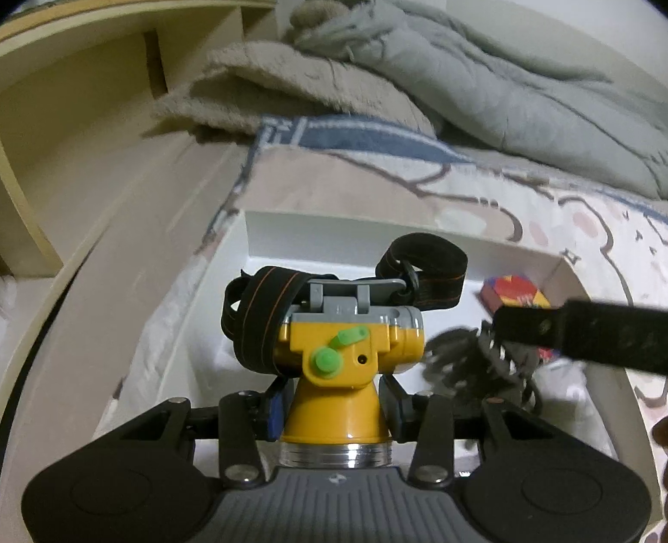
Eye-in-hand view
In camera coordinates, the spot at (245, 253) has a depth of twenty-eight centimetres.
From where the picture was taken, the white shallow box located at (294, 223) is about twenty-seven centimetres away.
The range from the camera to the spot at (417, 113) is fifty-one centimetres.
